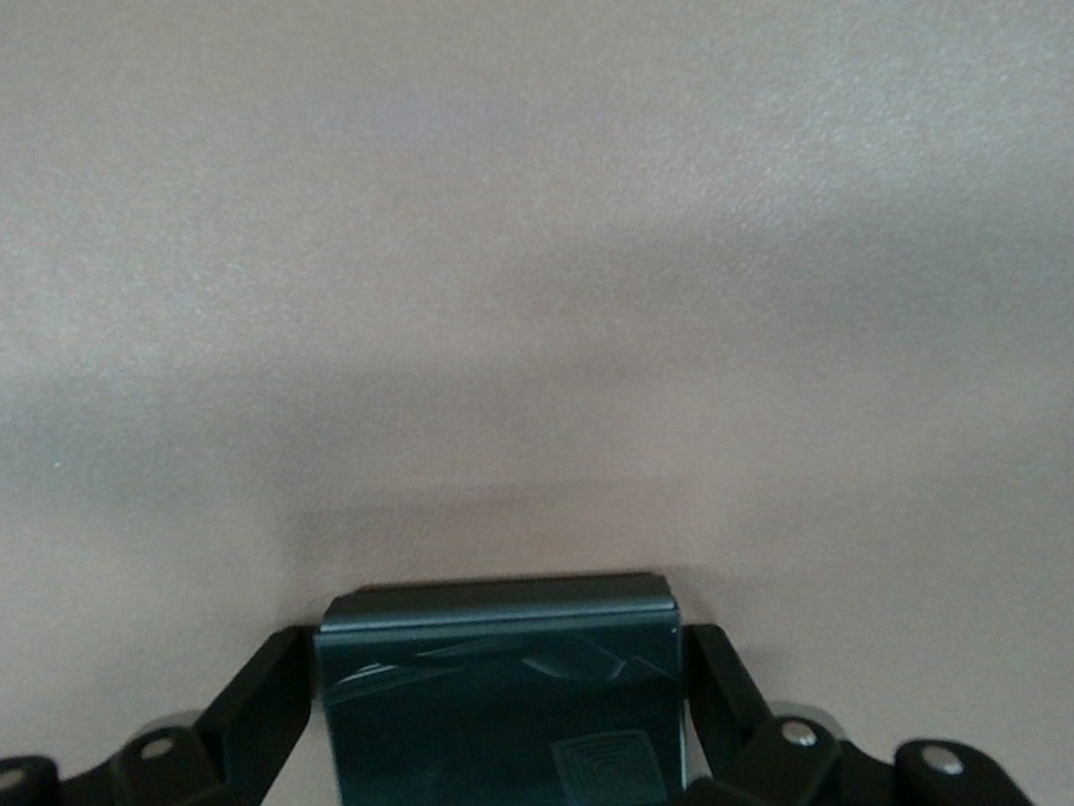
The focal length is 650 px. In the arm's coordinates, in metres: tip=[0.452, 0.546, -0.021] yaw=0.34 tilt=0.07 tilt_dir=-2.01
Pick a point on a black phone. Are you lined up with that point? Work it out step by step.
Black phone: at (504, 680)
Spot straight below the gripper: (498, 642)
Offset right in the picture ≈ 0.006 m
Offset up in the picture ≈ 0.013 m, after correcting for the viewing angle (in raw pixels, the point is below the landing spot)
Picture right, in the arm's axes = (cos(yaw), sin(yaw)) = (cos(0.34), sin(0.34)) = (0.943, 0.333)
Picture up, in the arm's axes = (-sin(yaw), cos(yaw)) = (-0.333, 0.943)
Move = offset right × picture right + offset up × picture up = 0.006 × (0.943, 0.333) + 0.013 × (-0.333, 0.943) = (0.001, 0.014) m
Goal = tip + move = (0.452, 0.546) + (0.001, 0.014) = (0.453, 0.560) m
Length of the move = √(0.001² + 0.014²) = 0.014 m
Lined up (within 0.02 m)? 0.014 < 0.02, so yes
